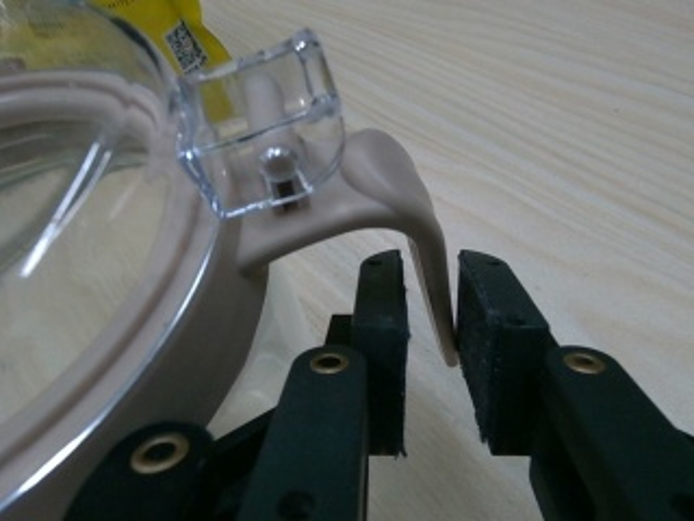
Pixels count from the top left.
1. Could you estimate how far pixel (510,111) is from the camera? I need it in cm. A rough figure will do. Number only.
20
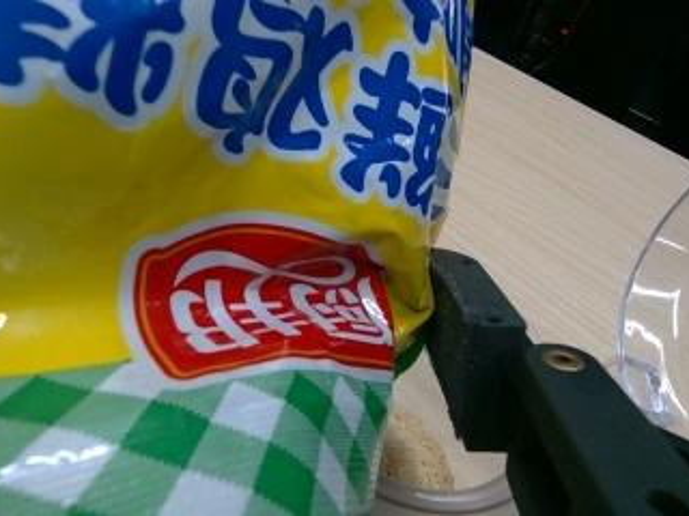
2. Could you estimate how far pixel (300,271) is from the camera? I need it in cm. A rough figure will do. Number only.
9
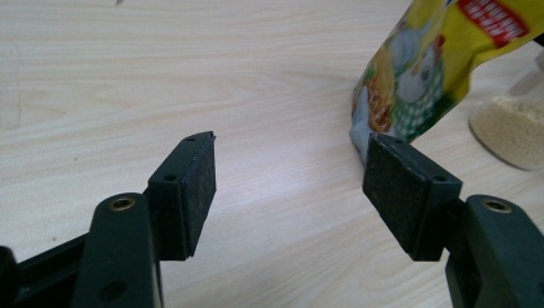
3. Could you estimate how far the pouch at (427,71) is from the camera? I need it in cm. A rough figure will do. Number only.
16
